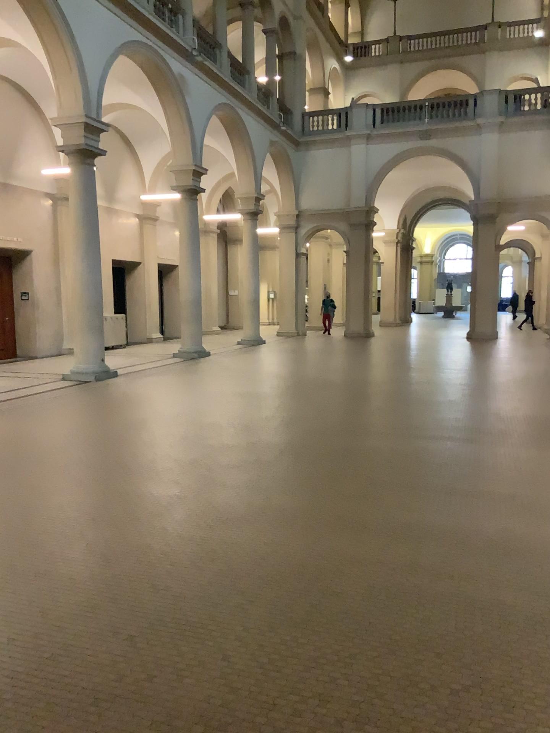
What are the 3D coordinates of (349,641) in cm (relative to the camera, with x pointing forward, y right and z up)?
(273, 34, -127)

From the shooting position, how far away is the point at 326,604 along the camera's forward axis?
3.06 m

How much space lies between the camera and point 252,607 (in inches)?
119

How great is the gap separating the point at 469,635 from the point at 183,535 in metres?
1.85

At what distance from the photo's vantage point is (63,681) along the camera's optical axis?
8.02 feet

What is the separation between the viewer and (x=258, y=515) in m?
4.25

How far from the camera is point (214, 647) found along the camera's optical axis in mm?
2684

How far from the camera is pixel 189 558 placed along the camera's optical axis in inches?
140

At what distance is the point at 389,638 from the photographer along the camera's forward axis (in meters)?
2.75

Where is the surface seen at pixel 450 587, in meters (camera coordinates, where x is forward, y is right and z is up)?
(3.22, 0.93, -1.21)

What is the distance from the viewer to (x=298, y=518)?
4203 millimetres

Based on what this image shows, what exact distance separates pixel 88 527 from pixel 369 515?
1.91m

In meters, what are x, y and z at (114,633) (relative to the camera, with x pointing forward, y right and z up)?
(2.80, -0.73, -1.26)

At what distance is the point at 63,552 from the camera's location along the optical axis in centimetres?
366

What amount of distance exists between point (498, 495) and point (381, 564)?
60.9 inches
